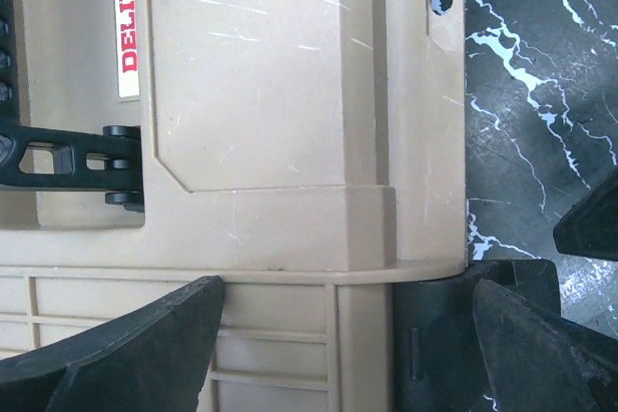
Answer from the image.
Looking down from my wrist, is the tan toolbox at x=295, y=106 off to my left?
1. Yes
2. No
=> 1
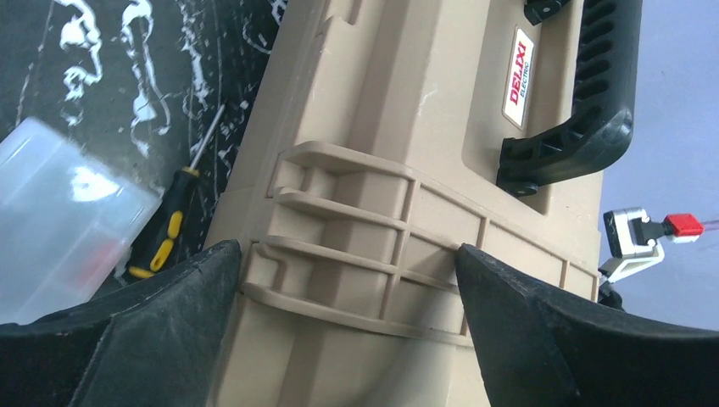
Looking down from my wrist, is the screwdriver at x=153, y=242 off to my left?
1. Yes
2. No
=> 1
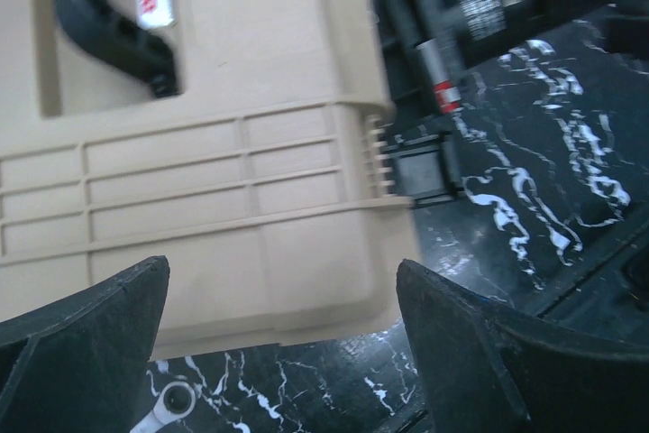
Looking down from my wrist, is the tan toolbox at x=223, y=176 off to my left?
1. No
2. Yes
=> 2
